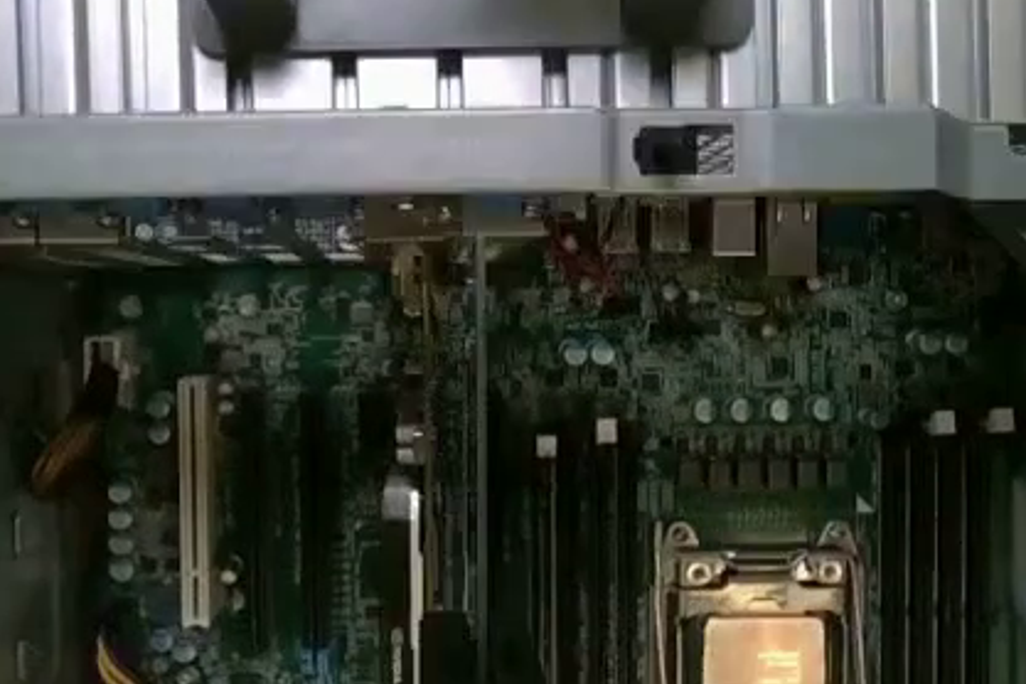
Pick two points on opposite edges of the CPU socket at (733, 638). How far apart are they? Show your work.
Physical size ≈ 7.4 cm
Endpoints: (653, 638), (859, 638)
Size in the image = 859 - 653 = 206 px
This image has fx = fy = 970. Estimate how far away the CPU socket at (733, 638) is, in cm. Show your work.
Depth = focal length * physical size / size in the image = 970 * 7.4 / 206 = 34.8 cm
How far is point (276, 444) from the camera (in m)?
0.34
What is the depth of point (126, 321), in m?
0.34
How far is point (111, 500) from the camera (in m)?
0.34
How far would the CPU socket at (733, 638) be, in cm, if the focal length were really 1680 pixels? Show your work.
Depth = focal length * physical size / size in the image = 1680 * 7.4 / 206 = 60.3 cm
